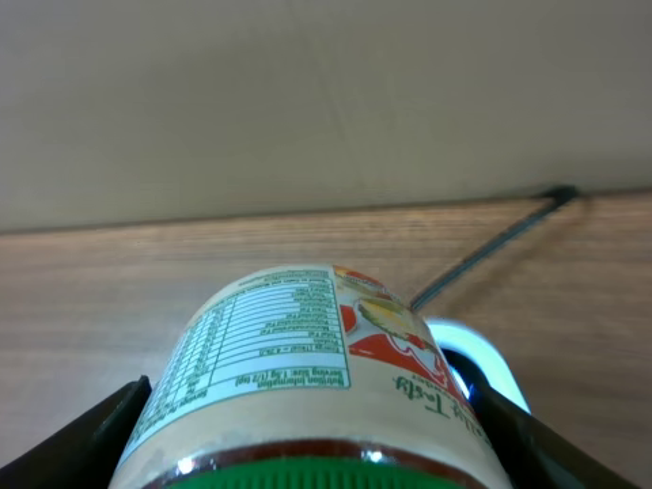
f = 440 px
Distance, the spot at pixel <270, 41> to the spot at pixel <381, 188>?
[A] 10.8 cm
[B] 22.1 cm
A
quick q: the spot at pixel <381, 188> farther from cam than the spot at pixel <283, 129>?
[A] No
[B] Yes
B
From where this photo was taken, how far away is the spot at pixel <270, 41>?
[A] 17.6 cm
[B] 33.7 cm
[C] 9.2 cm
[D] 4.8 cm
A
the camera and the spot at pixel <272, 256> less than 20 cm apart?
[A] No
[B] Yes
A
